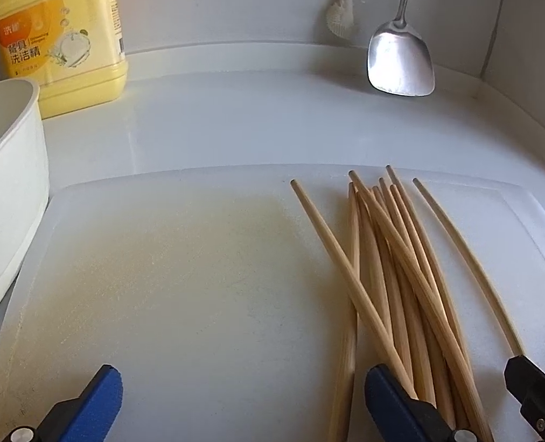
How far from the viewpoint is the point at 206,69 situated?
388 mm

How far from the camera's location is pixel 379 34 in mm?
332

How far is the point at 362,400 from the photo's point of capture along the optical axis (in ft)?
0.353

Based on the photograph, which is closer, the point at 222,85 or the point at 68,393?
the point at 68,393

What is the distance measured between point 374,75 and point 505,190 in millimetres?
204

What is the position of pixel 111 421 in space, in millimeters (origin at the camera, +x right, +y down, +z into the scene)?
(-53, 64, 84)

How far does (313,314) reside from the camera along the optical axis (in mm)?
134

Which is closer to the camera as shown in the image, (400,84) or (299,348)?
(299,348)

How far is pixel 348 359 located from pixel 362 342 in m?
0.010

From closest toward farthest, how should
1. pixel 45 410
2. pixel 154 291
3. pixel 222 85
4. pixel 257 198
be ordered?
pixel 45 410
pixel 154 291
pixel 257 198
pixel 222 85

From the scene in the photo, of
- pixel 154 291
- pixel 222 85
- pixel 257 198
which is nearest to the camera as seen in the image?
pixel 154 291

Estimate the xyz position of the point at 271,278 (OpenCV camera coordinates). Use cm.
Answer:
(0.0, 2.6, 14.6)

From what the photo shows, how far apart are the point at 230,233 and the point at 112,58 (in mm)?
266

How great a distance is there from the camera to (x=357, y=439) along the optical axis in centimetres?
9.6

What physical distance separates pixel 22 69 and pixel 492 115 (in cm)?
62.4

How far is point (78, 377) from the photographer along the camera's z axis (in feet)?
0.339

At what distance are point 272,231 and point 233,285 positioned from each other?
39 mm

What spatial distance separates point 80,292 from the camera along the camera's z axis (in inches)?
5.22

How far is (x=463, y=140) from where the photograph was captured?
0.317 meters

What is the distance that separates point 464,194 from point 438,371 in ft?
0.506

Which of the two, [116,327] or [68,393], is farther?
[116,327]

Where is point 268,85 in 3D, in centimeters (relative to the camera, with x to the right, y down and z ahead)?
(-0.2, -15.6, 35.5)

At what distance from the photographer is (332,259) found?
0.149 m
